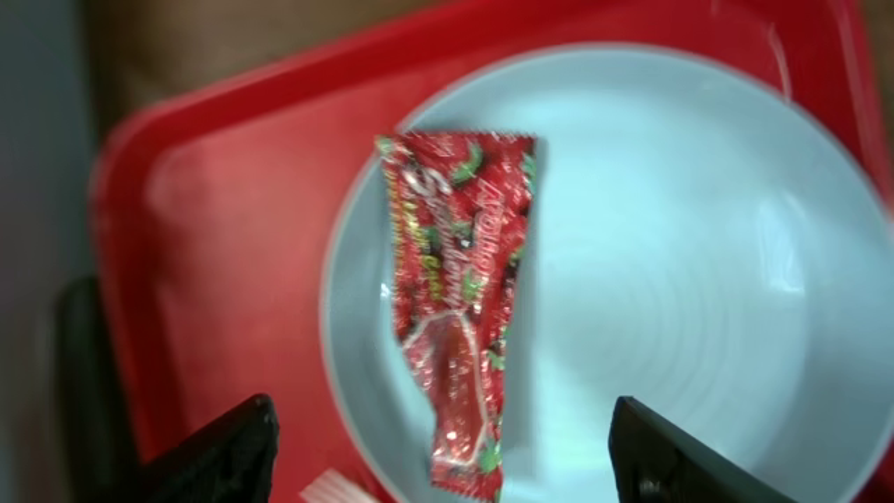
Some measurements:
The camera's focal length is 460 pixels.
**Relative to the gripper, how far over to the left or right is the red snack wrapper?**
Right: 0.5 centimeters

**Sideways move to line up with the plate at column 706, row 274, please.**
Right: 9.1 centimeters

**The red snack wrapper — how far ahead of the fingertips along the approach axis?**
9.1 centimeters

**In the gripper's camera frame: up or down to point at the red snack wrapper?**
Up

